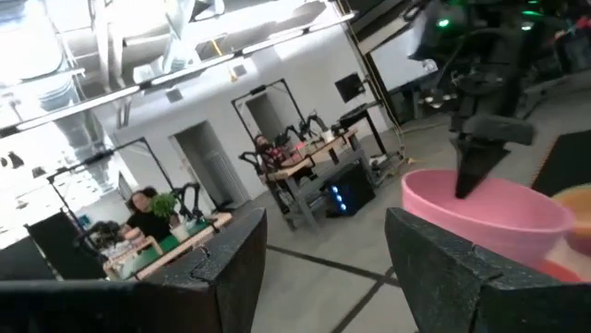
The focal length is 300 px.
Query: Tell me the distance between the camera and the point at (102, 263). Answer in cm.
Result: It's about 225 centimeters away.
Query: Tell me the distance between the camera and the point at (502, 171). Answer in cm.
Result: It's about 268 centimeters away.
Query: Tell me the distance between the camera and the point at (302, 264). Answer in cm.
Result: It's about 307 centimeters away.
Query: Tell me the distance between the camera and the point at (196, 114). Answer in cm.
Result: It's about 490 centimeters away.
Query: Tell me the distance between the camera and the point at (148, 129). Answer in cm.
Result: It's about 462 centimeters away.
